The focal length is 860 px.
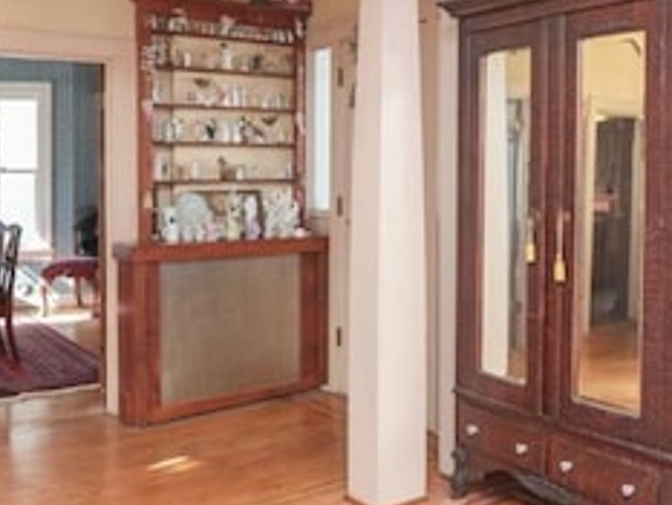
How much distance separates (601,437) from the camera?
2641 millimetres

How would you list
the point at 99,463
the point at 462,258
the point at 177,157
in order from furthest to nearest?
the point at 177,157 > the point at 99,463 > the point at 462,258

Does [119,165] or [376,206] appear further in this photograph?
[119,165]

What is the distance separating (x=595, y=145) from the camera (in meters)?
2.61

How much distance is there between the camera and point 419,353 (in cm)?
349

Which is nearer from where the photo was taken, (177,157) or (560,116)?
(560,116)

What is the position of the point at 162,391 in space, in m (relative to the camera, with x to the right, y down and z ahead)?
(-0.84, 0.71, 4.90)

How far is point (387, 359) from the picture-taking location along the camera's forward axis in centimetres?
342

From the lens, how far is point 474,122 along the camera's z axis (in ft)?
10.3

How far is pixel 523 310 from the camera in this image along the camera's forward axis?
295 centimetres

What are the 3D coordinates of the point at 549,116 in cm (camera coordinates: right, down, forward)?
(71, -45, 275)

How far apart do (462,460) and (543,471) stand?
1.58 ft

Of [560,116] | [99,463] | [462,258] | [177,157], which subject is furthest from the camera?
[177,157]

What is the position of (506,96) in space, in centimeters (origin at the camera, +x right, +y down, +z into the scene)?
(61, -55, 298)

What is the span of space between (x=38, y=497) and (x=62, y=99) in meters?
6.34

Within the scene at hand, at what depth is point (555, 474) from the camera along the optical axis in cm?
284

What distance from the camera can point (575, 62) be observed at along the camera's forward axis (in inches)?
104

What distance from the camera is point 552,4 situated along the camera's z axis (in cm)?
270

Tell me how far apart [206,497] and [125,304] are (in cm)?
150

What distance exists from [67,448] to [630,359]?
9.59ft

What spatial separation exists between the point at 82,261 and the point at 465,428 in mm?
5515

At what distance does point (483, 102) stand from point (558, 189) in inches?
20.9

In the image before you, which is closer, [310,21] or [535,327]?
[535,327]
